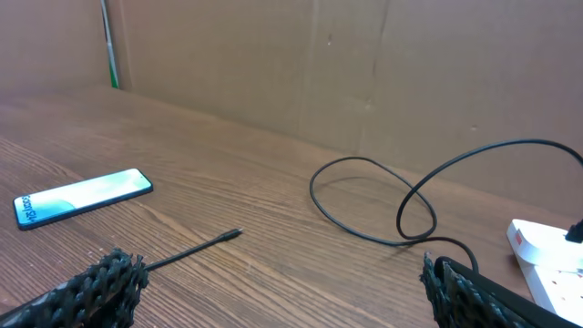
State the lateral offset of the phone at (x=51, y=205) with respect to the gripper tips.
[A] 311 millimetres left
[B] 311 millimetres right
Answer:
A
How much does the wrist need to advance for the fingertips to be even with the phone at (x=51, y=205)?
[A] 250 millimetres
[B] 983 millimetres
[C] 496 millimetres
Answer:
A
